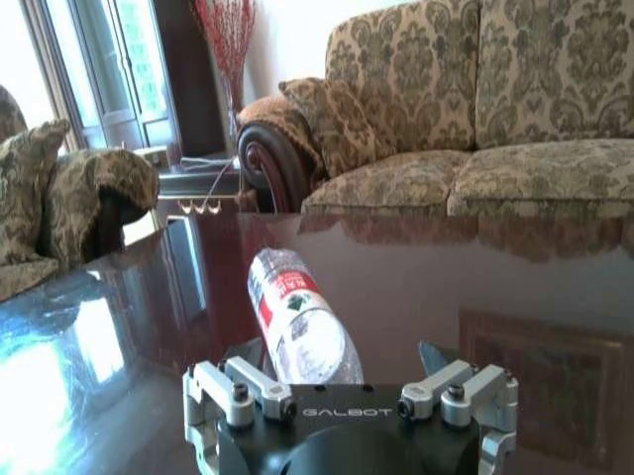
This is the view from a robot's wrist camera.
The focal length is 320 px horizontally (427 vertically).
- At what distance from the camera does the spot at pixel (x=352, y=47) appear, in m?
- Approx. 1.621 meters.
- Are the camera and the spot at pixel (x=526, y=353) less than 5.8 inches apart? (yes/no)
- No.
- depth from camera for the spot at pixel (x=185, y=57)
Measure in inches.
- Approx. 91.2 inches.
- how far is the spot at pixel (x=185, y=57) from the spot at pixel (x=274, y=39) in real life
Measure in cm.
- Approx. 68.2 centimeters.
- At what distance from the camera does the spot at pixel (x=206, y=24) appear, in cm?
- Approx. 213.7 centimeters.
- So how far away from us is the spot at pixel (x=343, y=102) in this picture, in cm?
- Approx. 139.6 centimeters.
